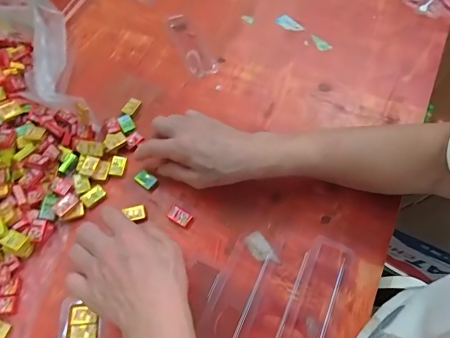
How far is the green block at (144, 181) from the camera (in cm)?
40.9
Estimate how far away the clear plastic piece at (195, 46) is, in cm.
51.4
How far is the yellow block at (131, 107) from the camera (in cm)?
45.6
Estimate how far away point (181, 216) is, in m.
0.387
